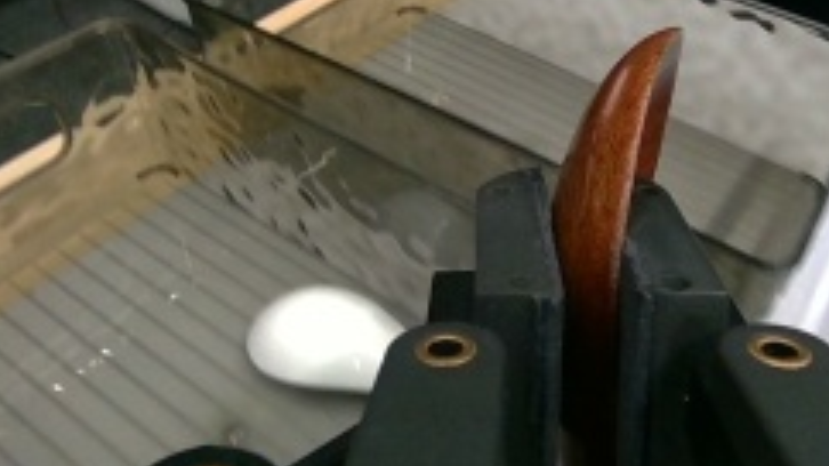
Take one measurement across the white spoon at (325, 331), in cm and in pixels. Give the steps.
Real span ~ 3.5 cm
Endpoints: (298, 386), (344, 294)
Span in the image = sqrt((344 - 298)**2 + (386 - 294)**2) = 103 px
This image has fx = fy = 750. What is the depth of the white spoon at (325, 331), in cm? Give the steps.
Depth = focal length * real span / span in the image = 750 * 3.5 / 103 = 25.5 cm
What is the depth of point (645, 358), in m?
0.079
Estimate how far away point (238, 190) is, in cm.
31.2
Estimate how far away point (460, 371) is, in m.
0.069
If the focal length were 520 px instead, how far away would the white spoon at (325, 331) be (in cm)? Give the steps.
Depth = focal length * real span / span in the image = 520 * 3.5 / 103 = 17.7 cm
